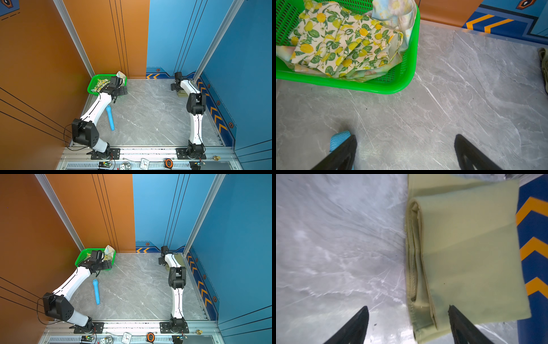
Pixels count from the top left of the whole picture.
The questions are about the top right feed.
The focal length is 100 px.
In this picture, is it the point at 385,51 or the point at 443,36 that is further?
the point at 443,36

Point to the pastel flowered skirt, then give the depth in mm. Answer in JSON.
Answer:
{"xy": [395, 8], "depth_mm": 277}

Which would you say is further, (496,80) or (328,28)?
(496,80)

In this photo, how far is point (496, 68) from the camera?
39.5cm

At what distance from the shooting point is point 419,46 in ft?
1.168

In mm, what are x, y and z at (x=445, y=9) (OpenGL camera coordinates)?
(121, 262, -369)

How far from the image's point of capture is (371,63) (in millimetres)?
240

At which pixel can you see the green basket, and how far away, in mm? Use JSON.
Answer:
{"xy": [412, 61], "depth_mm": 231}

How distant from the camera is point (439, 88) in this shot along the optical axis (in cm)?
33.4

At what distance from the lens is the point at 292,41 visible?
0.251 meters

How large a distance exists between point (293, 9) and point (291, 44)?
0.096 meters

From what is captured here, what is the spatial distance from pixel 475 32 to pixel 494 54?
11.2 cm

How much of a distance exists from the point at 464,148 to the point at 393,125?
226 mm

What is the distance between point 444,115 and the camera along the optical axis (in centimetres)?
31.7

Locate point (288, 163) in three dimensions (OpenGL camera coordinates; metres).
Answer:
(-0.293, -0.175, -0.221)

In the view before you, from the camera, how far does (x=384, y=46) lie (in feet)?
0.779

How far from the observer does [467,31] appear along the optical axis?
41.9 centimetres

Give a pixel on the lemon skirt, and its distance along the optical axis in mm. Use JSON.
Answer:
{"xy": [342, 42], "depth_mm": 227}

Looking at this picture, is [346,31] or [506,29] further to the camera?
[506,29]

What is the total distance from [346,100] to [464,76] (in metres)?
0.386
